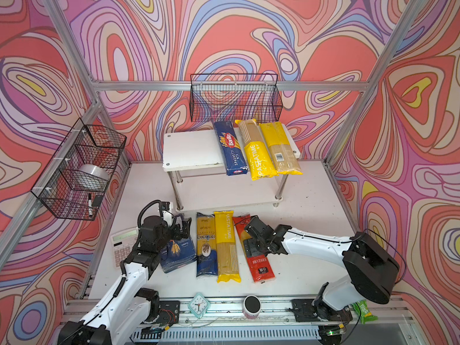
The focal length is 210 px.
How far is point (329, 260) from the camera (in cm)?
51.7
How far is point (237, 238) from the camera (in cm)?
93.2
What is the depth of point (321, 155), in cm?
127.7
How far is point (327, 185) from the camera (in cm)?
114.1
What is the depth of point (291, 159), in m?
0.72
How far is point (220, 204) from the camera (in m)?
0.98
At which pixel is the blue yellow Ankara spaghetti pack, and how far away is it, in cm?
(207, 253), 86.8 cm
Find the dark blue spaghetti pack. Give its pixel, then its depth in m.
(235, 160), 0.699 m
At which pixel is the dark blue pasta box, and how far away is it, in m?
(175, 254), 0.818 m
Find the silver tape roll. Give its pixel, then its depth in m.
(103, 174), 0.748 m
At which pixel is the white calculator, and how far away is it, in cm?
(122, 242), 88.9 cm
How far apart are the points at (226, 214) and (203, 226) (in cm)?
12.0
